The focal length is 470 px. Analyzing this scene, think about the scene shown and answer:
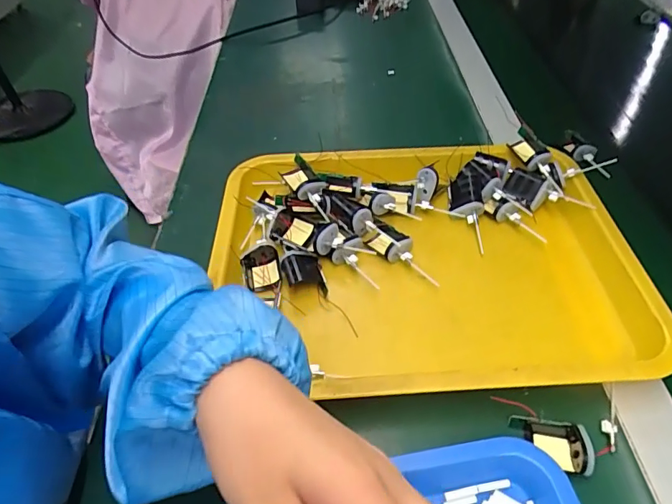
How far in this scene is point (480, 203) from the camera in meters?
0.488

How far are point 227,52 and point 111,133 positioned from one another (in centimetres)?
51.0

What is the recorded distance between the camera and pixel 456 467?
12.18 inches

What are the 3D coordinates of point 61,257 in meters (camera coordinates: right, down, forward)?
(-0.148, 0.003, 0.260)

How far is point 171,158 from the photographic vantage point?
1.097 m

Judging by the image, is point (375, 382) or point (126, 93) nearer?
point (375, 382)

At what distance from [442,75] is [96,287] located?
2.193ft

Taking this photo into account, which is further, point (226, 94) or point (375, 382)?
point (226, 94)

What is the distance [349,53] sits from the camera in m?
0.827

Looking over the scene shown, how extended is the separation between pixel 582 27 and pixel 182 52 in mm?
1040

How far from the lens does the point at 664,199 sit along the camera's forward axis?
44.16 inches

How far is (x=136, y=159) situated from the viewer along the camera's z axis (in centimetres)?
123.1

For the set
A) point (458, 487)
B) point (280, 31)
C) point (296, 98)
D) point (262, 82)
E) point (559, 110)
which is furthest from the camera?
point (559, 110)

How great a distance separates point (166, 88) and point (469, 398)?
1.023 m

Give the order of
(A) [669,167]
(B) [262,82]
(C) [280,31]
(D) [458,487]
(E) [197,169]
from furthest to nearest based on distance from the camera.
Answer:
(A) [669,167] > (C) [280,31] > (B) [262,82] > (E) [197,169] > (D) [458,487]

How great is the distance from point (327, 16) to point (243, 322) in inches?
34.77

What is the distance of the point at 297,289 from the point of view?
441 millimetres

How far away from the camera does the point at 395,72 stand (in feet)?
2.528

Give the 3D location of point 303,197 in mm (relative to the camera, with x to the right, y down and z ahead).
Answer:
(-34, -58, 502)

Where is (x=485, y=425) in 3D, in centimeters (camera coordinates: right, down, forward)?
(11.0, 12.7, 33.9)

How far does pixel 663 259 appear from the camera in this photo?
1.111 meters

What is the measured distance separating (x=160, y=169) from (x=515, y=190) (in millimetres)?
885

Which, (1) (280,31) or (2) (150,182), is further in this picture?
(2) (150,182)
